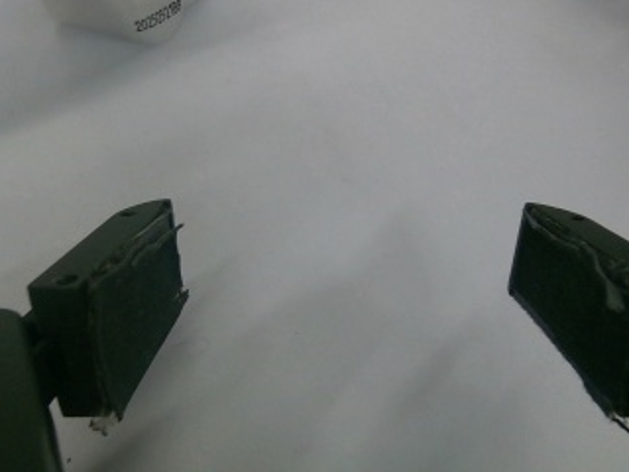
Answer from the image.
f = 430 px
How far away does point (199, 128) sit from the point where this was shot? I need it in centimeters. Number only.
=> 14.3
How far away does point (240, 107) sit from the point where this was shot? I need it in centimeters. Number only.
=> 15.2
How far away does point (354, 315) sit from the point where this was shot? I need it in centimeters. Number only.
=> 12.3
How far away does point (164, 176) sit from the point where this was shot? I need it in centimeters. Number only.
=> 13.1
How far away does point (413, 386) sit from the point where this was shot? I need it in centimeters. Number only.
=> 11.6
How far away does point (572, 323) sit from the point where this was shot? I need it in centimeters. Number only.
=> 8.0
